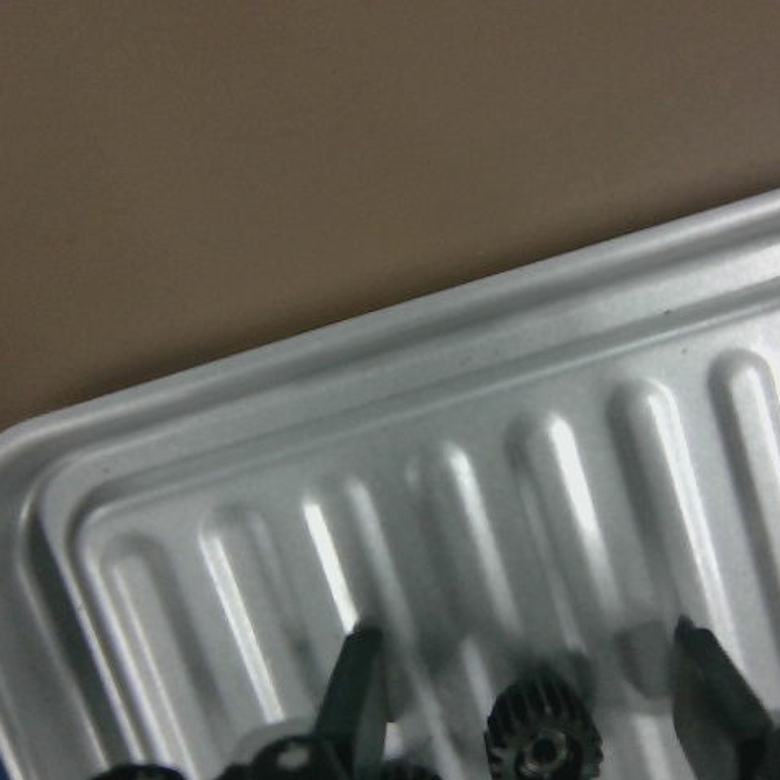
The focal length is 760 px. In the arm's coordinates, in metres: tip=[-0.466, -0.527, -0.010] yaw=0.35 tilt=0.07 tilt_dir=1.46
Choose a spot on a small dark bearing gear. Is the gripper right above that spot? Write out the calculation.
Small dark bearing gear: pixel (544, 744)
Spot straight below the gripper: (529, 669)
Gap right in the image ≈ 0.001 m
Gap up in the image ≈ -0.009 m
Image right, in the arm's axes = (cos(yaw), sin(yaw)) = (cos(0.35), sin(0.35)) = (0.939, 0.343)
Image up, in the arm's axes = (-sin(yaw), cos(yaw)) = (-0.343, 0.939)
Move = gap right * image right + gap up * image up = 0.001 * (0.939, 0.343) + (-0.009) * (-0.343, 0.939) = (0.004, -0.008) m
Goal = tip + move = (-0.466, -0.527) + (0.004, -0.008) = (-0.462, -0.535) m
Distance to move = sqrt(0.004^2 + (-0.008)^2) = 0.009 m
Lined up (within 0.02 m)? 0.009 < 0.02, so yes
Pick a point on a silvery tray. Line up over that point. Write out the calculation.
Silvery tray: pixel (439, 363)
Spot straight below the gripper: (529, 669)
Gap right in the image ≈ -0.017 m
Gap up in the image ≈ 0.065 m
Image right, in the arm's axes = (cos(yaw), sin(yaw)) = (cos(0.35), sin(0.35)) = (0.939, 0.343)
Image up, in the arm's axes = (-sin(yaw), cos(yaw)) = (-0.343, 0.939)
Move = gap right * image right + gap up * image up = -0.017 * (0.939, 0.343) + 0.065 * (-0.343, 0.939) = (-0.038, 0.055) m
Goal = tip + move = (-0.466, -0.527) + (-0.038, 0.055) = (-0.504, -0.472) m
Distance to move = sqrt((-0.038)^2 + 0.055^2) = 0.067 m
Already lined up (within 0.02 m)? 0.067 >= 0.02, so no
